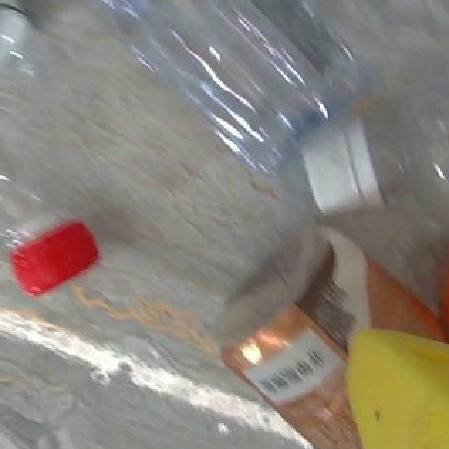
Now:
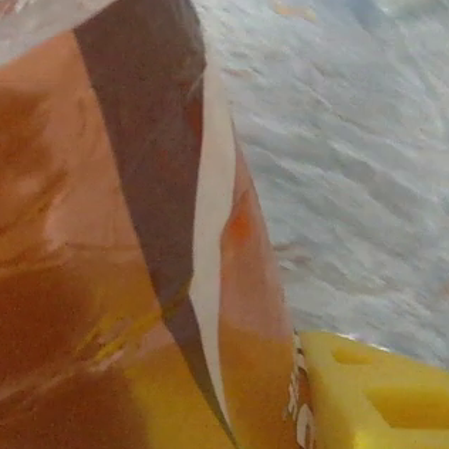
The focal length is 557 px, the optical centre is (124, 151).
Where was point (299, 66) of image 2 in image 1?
[263, 225]
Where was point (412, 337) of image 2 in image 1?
hidden
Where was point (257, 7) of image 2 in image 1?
[241, 181]
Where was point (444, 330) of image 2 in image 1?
hidden
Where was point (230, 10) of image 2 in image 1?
[223, 179]
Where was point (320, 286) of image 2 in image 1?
hidden
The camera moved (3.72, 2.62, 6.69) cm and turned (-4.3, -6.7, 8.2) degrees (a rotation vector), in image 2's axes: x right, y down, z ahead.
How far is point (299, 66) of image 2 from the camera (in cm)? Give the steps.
Same point in image 1: (263, 225)
Lens distortion: small
Without the rotation = (263, 225) rotated by (4.3, 6.7, -8.2) degrees = (340, 159)
Shift in y = 159 − 66 = 93 px
Pixels from centre = 159 − 151 = 8 px
Depth = (focal length × move down − pixels from centre × move ahead) / shift = (557 × 2.62 − 8 × 6.69) / 93 = (1459.34 − 53.52) / 93 = 1405.82 / 93 = 15.1 cm
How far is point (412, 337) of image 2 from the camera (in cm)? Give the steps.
Same point in image 1: hidden, so can't triangulate
Depth by eye ≈ 14.5 cm
